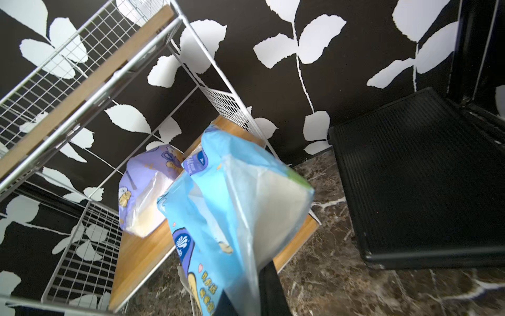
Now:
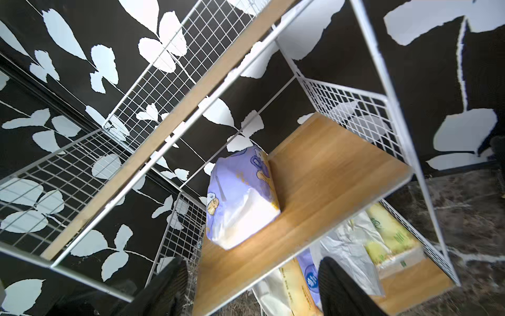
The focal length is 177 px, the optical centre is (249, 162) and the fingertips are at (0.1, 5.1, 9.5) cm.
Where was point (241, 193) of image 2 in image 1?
[149, 177]
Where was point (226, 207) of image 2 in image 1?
[138, 195]
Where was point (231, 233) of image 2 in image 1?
[145, 217]
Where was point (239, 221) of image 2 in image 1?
[152, 203]
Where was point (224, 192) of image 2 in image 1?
[134, 182]
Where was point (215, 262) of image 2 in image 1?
[132, 254]
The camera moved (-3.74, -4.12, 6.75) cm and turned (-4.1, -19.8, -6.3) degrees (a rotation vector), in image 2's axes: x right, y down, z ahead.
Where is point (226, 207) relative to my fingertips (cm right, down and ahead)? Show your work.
Same point in image 1: (138, 195)
Lens distortion: small
With the camera's turn undone = (138, 195) rotated by (4.1, 19.8, 6.3) degrees = (209, 171)
Parallax in y = 171 − 207 = -36 px
Pixels from centre = 171 − 162 = 9 px
Depth = (focal length × move down − pixels from centre × move ahead) ÷ parallax = (177 × (-4.12) − 9 × 6.75) ÷ (-36) = (-729.24 − 60.75) ÷ (-36) = -789.99 ÷ (-36) = 21.9 cm
Right of the camera ≈ -2.9 cm
Down from the camera ≈ 5.2 cm
From the fingertips = (right, down, depth) − fingertips = (-2.9, 5.2, 21.9) − (0.1, 5.1, 9.5) = (-3.0, 0.1, 12.4) cm
Between the fingers? no
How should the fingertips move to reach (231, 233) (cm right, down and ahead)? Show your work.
Same point in image 1: (145, 217)
Lens distortion: small
With the camera's turn undone = (145, 217) rotated by (4.1, 19.8, 6.3) degrees = (213, 190)
Parallax in y = 190 − 233 = -43 px
Pixels from centre = 190 − 162 = 28 px
Depth = (focal length × move down − pixels from centre × move ahead) ÷ parallax = (177 × (-4.12) − 28 × 6.75) ÷ (-43) = (-729.24 − 189) ÷ (-43) = -918.24 ÷ (-43) = 21.4 cm
Right of the camera ≈ -2.2 cm
Down from the camera ≈ 8.0 cm
From the fingertips = (right, down, depth) − fingertips = (-2.2, 8.0, 21.4) − (0.1, 5.1, 9.5) = (-2.3, 2.9, 11.9) cm
Between the fingers? no
